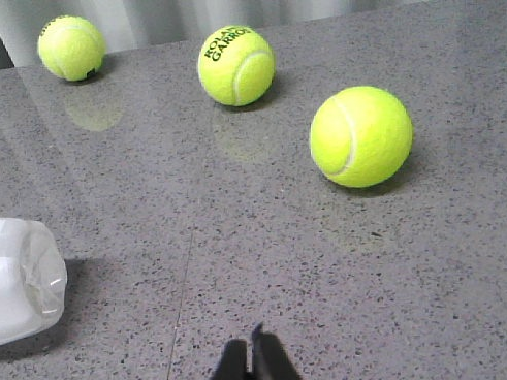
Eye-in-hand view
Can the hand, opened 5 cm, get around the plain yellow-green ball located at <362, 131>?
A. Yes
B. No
B.

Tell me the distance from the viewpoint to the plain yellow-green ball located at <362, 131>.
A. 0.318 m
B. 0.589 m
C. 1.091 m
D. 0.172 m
A.

